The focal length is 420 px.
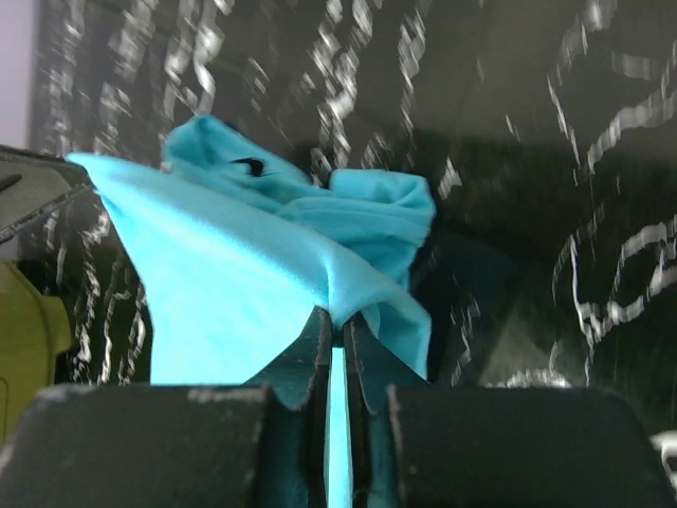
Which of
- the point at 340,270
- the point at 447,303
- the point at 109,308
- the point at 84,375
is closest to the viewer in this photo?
the point at 340,270

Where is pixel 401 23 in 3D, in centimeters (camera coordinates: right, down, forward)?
(3.1, -12.3, 21.5)

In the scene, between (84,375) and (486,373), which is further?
(84,375)

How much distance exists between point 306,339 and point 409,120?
14.9cm

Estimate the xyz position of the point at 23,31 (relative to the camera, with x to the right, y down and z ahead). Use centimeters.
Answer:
(-41.8, -29.8, 53.9)

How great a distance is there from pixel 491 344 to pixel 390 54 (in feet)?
0.516

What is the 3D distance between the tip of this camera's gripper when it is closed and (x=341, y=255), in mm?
20

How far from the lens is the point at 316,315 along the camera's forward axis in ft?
0.418

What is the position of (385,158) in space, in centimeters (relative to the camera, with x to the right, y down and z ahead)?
(2.3, -5.4, 22.4)

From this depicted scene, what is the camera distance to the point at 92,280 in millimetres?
446

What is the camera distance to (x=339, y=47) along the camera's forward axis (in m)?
0.240

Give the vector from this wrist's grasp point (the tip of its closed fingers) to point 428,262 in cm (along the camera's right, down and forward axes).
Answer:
(4.6, -1.7, 6.2)

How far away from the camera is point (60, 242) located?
494 millimetres

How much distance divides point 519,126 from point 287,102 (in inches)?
5.79

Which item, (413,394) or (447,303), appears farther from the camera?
(447,303)

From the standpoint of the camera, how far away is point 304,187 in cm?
24.3

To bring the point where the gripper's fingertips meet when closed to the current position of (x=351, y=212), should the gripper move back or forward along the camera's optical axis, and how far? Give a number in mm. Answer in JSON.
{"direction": "forward", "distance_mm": 61}

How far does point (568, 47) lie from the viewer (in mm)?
170

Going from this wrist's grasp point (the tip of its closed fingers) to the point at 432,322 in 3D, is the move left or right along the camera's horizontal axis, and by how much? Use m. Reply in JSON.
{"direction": "right", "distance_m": 0.047}

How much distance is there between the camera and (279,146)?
0.888 ft

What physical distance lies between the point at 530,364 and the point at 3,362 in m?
0.506

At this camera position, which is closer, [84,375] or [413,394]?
[413,394]

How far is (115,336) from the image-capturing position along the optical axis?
1.369 feet

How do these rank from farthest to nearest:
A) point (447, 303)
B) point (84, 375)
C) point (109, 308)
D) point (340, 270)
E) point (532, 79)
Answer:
point (84, 375), point (109, 308), point (447, 303), point (532, 79), point (340, 270)

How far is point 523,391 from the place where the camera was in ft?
0.111

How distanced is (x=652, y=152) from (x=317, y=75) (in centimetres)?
17.7

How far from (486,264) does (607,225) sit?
0.051 metres
